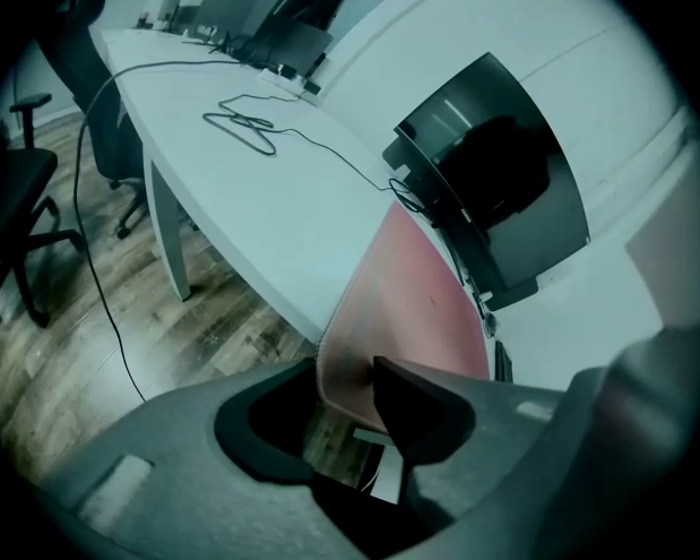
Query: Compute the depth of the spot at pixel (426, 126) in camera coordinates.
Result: Estimated at 13.0 in.
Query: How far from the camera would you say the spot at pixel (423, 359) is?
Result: About 6.3 in.
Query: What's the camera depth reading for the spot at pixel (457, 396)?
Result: It's about 1.9 in away.
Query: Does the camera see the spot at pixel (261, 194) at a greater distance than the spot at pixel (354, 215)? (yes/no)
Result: no
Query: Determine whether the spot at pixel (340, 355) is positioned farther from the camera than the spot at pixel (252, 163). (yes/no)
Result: no
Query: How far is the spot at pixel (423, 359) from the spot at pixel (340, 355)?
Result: About 4.0 in, straight-line.
